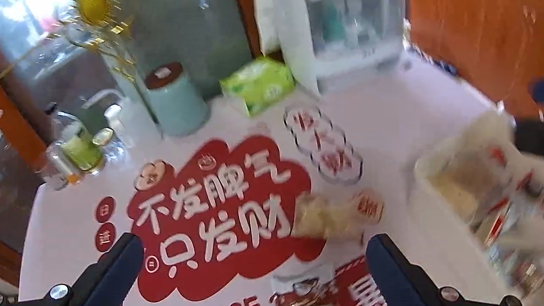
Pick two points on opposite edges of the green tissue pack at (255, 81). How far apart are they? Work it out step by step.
Real size ≈ 9.7 cm
Edges: (245, 64), (270, 105)
Size in pixels = √((270 − 245)² + (105 − 64)²) = 48 px
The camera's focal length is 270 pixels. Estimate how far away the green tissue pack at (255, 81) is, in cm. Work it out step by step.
Distance = focal length × real size / size in pixels = 270 × 9.7 / 48 = 54.6 cm
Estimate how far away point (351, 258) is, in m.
0.309
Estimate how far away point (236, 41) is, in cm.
56.8
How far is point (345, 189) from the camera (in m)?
0.376
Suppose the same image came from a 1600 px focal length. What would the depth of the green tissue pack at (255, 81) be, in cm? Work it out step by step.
Distance = focal length × real size / size in pixels = 1600 × 9.7 / 48 = 323.3 cm
